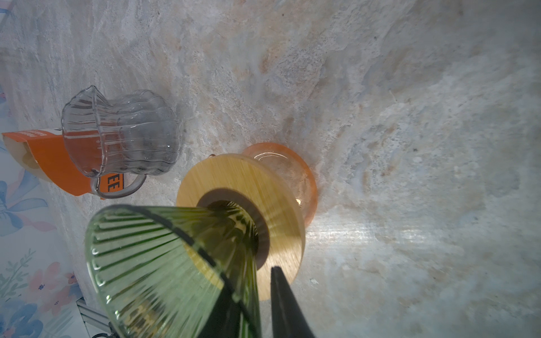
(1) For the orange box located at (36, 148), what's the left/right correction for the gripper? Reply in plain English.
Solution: To be in line with the orange box located at (36, 148), the fingertips should slide 26.0 cm left.
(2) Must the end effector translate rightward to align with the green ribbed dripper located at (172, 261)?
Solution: no
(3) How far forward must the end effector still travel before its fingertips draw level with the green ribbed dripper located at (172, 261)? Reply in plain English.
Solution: The axial distance from the jaws to the green ribbed dripper located at (172, 261) is 1.9 cm.
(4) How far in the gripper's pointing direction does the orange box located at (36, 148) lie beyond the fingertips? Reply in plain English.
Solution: The orange box located at (36, 148) lies ahead of the gripper tips, along the gripper axis, by 15.3 cm.
